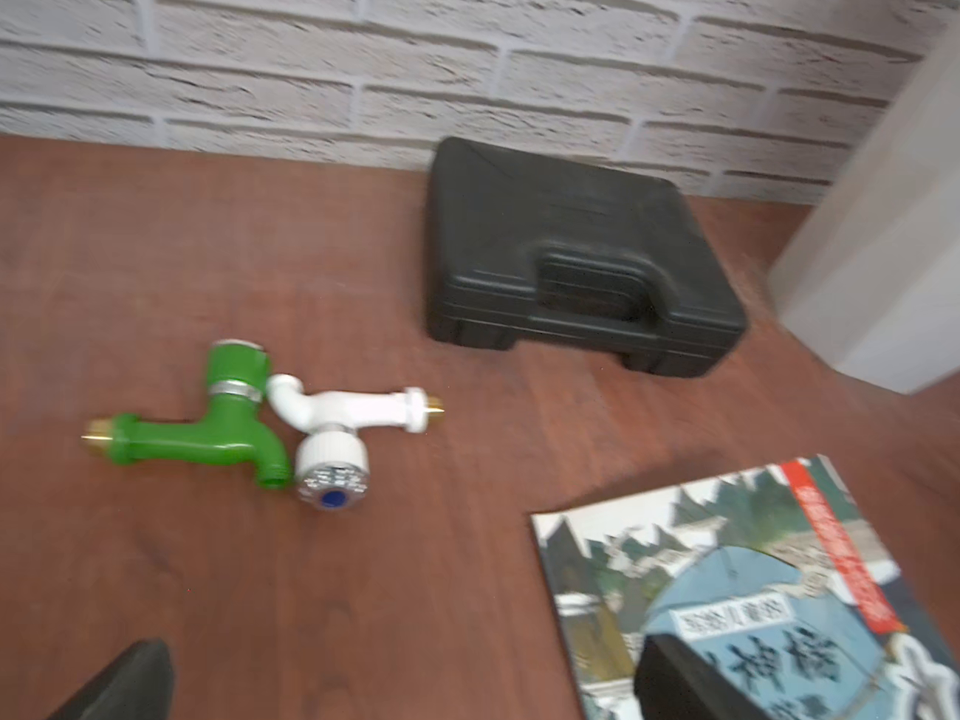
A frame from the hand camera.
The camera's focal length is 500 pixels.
Which way should the end effector shift to line up with the black case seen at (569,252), left or right? Tell me briefly. Answer: Right.
How far must the jaws travel forward to reach the level of the black case? Answer in a sentence. Answer: The black case is 304 mm ahead.
